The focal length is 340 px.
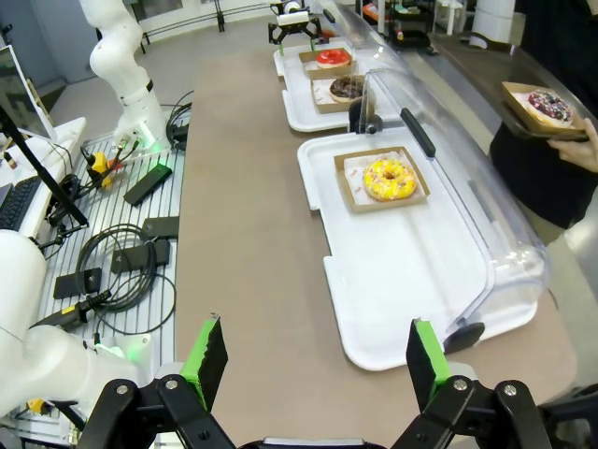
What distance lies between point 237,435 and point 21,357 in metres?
0.294

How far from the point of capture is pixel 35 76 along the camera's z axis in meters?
3.150

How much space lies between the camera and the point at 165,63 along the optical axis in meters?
3.203

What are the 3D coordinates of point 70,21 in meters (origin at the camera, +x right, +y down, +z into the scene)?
(-2.649, -2.435, 2.698)

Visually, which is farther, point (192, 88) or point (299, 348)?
point (192, 88)

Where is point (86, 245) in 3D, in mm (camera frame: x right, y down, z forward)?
(-554, 32, 759)

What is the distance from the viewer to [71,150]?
984 mm

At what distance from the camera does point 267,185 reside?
64.2 centimetres

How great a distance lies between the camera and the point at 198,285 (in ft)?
1.730

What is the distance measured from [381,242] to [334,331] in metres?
0.164

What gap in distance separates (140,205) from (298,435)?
722 millimetres

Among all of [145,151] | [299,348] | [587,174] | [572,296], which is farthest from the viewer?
[572,296]

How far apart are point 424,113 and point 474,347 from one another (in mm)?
339

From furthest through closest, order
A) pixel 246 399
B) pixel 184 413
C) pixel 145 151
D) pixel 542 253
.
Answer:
pixel 145 151 → pixel 246 399 → pixel 542 253 → pixel 184 413

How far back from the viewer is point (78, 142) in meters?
1.038

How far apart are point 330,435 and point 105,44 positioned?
980 mm

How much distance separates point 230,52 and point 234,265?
3272 mm

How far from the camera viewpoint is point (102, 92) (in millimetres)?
3002

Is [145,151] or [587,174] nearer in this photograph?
[587,174]

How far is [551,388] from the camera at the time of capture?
14.27 inches

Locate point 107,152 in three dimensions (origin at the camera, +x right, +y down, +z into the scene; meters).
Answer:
(-0.661, -0.279, 1.015)

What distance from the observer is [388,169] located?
58.9 cm

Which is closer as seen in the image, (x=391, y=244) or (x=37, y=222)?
(x=391, y=244)
